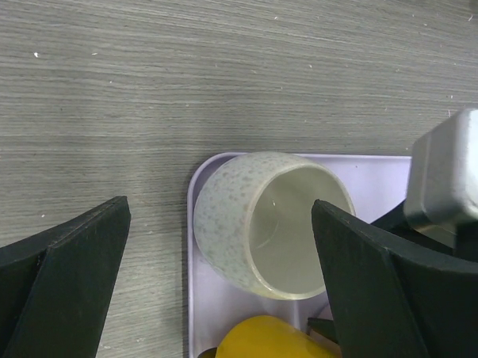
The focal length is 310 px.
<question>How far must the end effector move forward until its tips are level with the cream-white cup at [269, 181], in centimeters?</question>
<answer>1.9 cm</answer>
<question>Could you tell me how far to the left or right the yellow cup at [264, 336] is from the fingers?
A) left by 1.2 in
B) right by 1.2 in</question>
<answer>B</answer>
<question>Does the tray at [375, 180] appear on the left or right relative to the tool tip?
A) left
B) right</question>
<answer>B</answer>
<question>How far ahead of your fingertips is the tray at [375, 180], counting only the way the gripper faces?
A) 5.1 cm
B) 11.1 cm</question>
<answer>B</answer>
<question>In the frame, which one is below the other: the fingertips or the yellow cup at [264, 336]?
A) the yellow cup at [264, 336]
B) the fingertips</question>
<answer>A</answer>
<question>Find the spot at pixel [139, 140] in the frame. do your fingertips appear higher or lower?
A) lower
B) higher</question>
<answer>A</answer>
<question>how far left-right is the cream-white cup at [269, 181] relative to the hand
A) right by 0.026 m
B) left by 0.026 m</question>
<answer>A</answer>
